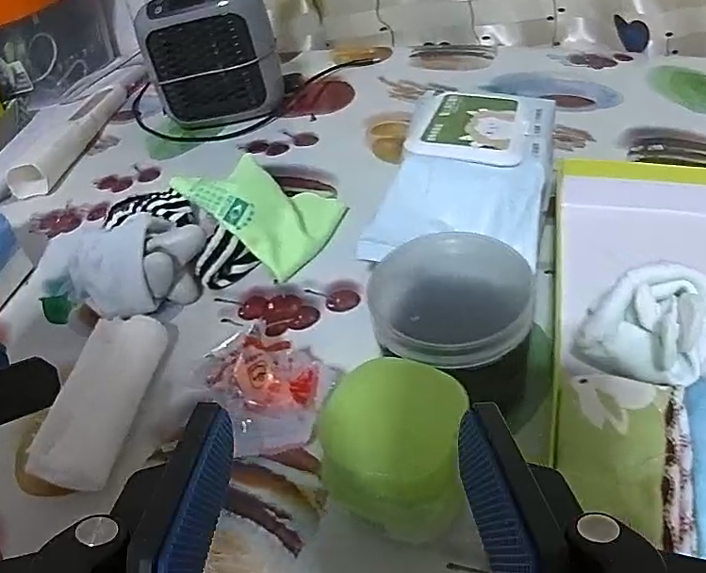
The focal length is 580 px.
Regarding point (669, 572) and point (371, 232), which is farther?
point (371, 232)

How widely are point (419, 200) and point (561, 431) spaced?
0.140m

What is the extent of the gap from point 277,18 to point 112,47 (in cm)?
31.6

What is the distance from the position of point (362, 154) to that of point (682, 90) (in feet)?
1.014

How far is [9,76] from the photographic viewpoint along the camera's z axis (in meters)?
0.677

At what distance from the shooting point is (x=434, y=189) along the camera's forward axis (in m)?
0.291

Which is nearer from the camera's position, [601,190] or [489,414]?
[489,414]

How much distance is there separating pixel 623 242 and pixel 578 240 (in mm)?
28

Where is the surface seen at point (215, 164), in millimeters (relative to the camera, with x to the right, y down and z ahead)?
(-114, -101, 467)

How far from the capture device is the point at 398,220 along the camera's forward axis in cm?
29.8

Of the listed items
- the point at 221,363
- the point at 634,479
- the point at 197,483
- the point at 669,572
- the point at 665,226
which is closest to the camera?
the point at 669,572

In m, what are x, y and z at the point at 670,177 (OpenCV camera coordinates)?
(0.198, -0.066, 0.318)

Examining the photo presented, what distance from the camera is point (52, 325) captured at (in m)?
0.349

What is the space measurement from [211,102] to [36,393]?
0.374 meters

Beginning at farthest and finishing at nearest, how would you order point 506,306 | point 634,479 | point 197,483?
point 506,306 > point 634,479 > point 197,483

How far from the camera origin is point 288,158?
0.453m

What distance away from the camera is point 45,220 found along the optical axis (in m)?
0.453

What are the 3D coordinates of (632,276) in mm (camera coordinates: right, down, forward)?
(119, -4, 228)

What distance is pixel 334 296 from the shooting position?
0.329 m

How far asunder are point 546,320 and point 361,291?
0.105 m

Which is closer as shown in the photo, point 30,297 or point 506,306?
point 506,306

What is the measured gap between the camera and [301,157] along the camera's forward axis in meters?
0.453

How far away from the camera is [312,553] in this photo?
0.219 m
